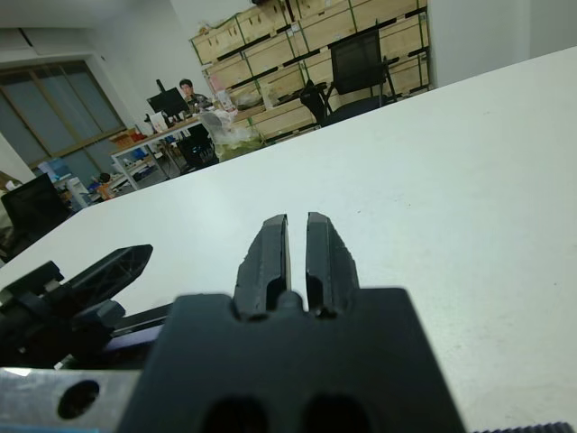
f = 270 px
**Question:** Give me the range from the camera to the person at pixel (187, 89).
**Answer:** Approximately 3.41 meters

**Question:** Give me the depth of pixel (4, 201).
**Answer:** Approximately 1.61 meters

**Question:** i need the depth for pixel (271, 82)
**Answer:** Approximately 2.70 meters

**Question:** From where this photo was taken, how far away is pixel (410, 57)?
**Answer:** Approximately 2.32 meters

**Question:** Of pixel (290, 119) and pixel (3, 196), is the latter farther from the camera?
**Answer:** Nope

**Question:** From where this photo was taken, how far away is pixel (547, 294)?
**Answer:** Approximately 0.15 meters

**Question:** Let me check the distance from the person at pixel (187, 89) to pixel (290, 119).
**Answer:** Approximately 1.72 meters

